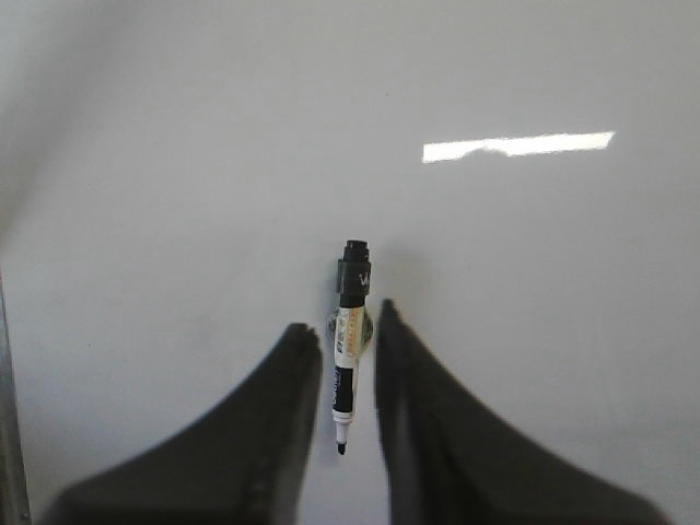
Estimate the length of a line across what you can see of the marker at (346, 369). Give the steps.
Real size ≈ 14.7 cm
Endpoints: (341, 454), (356, 241)
Apparent size = √((356 − 341)² + (454 − 241)²) = 214 px
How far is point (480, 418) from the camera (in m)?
0.081
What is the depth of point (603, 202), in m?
0.347
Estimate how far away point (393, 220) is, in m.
0.359
